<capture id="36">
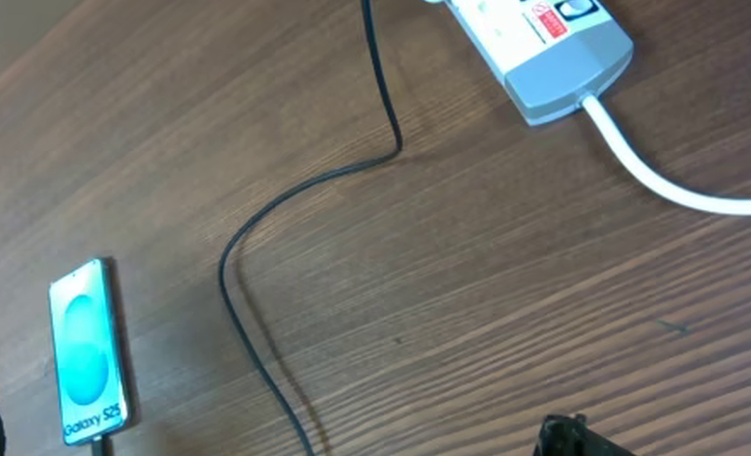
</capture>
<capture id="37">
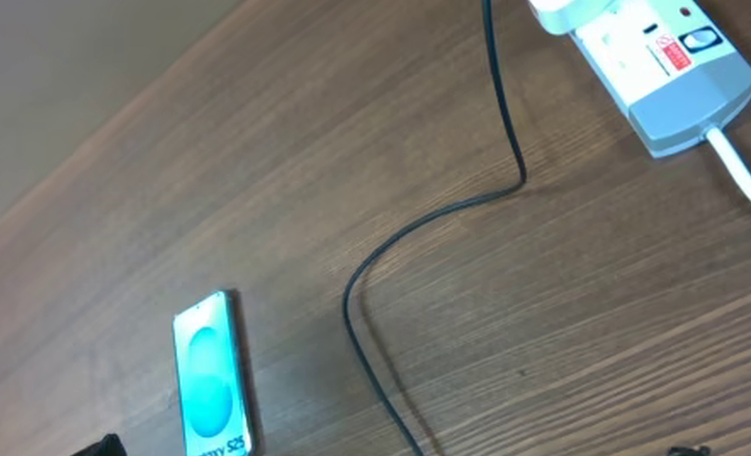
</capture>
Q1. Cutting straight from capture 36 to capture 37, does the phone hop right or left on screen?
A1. right

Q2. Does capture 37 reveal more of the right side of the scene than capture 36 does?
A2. no

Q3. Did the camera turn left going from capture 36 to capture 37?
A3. yes

